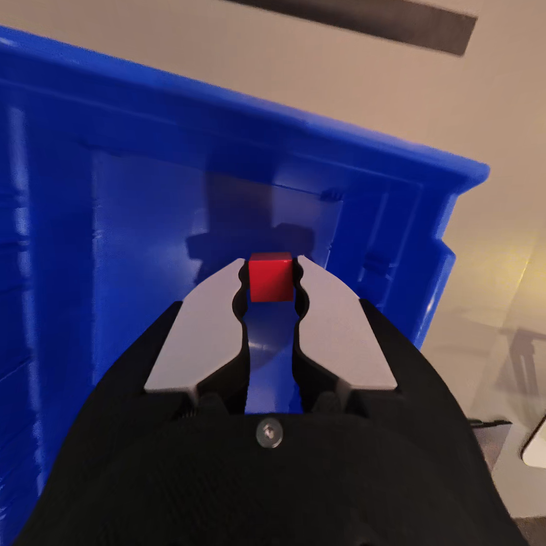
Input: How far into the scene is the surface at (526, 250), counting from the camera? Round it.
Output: 9 in
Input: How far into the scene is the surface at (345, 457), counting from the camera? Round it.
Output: 2 in
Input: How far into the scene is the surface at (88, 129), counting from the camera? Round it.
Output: 5 in
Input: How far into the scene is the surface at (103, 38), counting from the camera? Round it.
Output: 6 in
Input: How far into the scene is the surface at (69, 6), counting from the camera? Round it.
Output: 5 in
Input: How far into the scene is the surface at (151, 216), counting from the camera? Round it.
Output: 7 in
